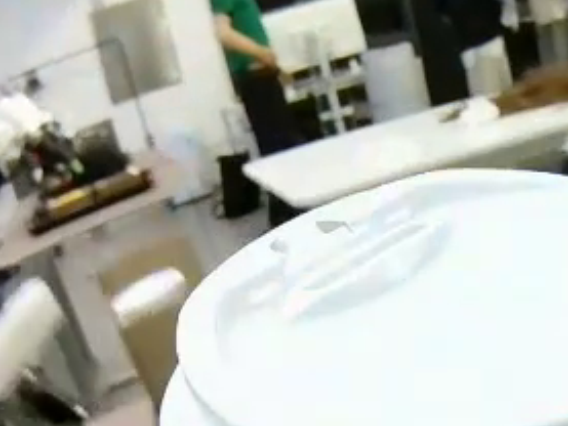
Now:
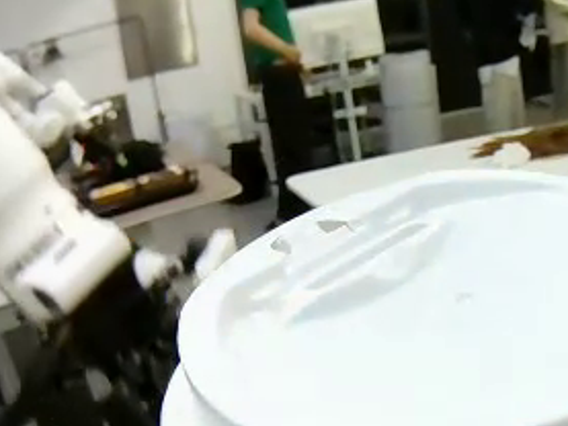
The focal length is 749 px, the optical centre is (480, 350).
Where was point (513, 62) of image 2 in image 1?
[497, 43]
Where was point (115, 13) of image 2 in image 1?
[93, 38]
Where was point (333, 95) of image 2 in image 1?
[317, 97]
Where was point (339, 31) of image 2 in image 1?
[317, 32]
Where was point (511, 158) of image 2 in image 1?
[479, 117]
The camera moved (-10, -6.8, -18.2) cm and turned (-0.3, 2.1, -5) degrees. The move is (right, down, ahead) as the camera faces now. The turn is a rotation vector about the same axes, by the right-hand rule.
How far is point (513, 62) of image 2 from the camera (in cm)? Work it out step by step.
Match in image 1: (497, 43)
Lens distortion: too large to triangulate
Depth by eye ≈ 436.1 cm
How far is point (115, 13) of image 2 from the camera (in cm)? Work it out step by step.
Match in image 1: (93, 38)
Lens distortion: too large to triangulate
Depth by eye ≈ 517.9 cm
